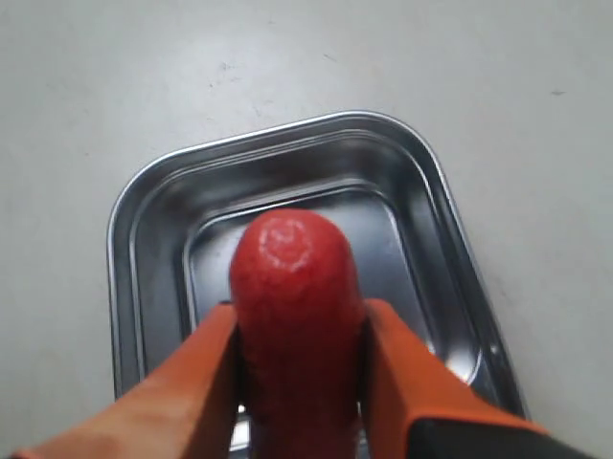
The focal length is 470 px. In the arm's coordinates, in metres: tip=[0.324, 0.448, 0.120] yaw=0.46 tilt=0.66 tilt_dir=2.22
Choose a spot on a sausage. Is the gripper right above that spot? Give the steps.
Sausage: at (292, 287)
Going straight down, the gripper lands at: (332, 342)
Error right in the image ≈ 0.003 m
Error up in the image ≈ 0.006 m
Image right, in the arm's axes = (cos(yaw), sin(yaw)) = (cos(0.46), sin(0.46)) = (0.896, 0.444)
Image up, in the arm's axes = (-sin(yaw), cos(yaw)) = (-0.444, 0.896)
Move = error right × image right + error up × image up = 0.003 × (0.896, 0.444) + 0.006 × (-0.444, 0.896) = (0.000, 0.007) m
Target = tip + move = (0.324, 0.448) + (0.000, 0.007) = (0.324, 0.455) m
Distance to move = √(0.000² + 0.007²) = 0.007 m
Lined up (within 0.02 m)? 0.007 < 0.02, so yes
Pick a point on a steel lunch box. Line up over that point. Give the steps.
Steel lunch box: at (153, 240)
Going straight down, the gripper lands at: (332, 342)
Error right in the image ≈ -0.084 m
Error up in the image ≈ 0.046 m
Image right, in the arm's axes = (cos(yaw), sin(yaw)) = (cos(0.46), sin(0.46)) = (0.896, 0.444)
Image up, in the arm's axes = (-sin(yaw), cos(yaw)) = (-0.444, 0.896)
Move = error right × image right + error up × image up = -0.084 × (0.896, 0.444) + 0.046 × (-0.444, 0.896) = (-0.096, 0.004) m
Target = tip + move = (0.324, 0.448) + (-0.096, 0.004) = (0.228, 0.452) m
Distance to move = √((-0.096)² + 0.004²) = 0.096 m
Lined up before moving (within 0.02 m)? 0.096 ≥ 0.02, so no
